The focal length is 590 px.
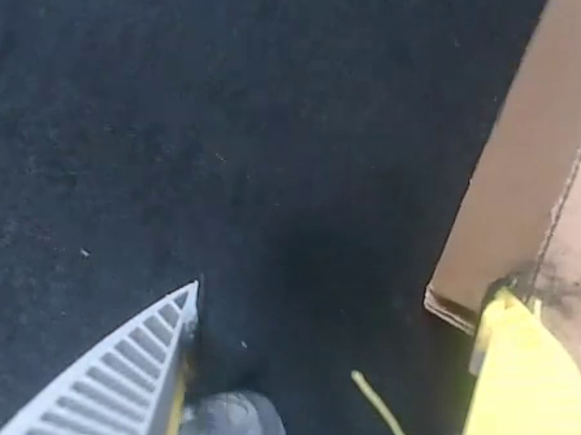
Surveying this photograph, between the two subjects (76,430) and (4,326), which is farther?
(4,326)

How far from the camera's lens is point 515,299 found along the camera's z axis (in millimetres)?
124

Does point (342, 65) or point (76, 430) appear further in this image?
point (342, 65)

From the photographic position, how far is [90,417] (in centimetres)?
9.0

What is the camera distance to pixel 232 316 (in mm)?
156

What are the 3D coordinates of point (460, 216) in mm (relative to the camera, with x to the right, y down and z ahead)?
(46, 0, 163)

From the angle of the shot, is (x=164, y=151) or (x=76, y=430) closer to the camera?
(x=76, y=430)

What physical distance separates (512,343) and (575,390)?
15 mm

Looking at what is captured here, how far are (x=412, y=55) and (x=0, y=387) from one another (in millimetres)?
137

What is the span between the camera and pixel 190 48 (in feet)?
0.490

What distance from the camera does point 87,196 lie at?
148 mm

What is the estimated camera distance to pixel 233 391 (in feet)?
0.515

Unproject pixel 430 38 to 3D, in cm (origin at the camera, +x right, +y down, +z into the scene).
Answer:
(3.7, -4.8, 15.9)

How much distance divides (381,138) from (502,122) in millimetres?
33

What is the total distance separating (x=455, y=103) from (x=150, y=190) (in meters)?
0.085

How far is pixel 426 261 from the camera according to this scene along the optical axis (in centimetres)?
16.3

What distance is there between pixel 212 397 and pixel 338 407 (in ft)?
0.120

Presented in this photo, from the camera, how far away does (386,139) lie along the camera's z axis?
15.9 centimetres

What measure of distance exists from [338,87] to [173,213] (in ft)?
0.178

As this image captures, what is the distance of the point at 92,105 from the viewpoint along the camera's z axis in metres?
0.146

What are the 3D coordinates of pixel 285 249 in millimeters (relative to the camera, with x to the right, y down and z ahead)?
(-1, 9, 157)
